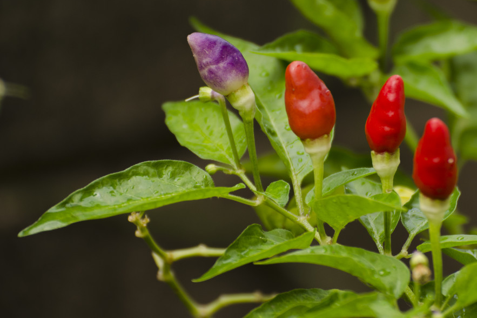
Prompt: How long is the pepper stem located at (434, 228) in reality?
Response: Estimated 2.3 cm.

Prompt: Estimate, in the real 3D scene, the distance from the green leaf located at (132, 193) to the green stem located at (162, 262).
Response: About 5.7 cm apart.

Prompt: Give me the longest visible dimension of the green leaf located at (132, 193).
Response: That's around 4.9 cm.

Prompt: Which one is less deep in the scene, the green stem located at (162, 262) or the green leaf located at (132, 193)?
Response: The green leaf is nearer.

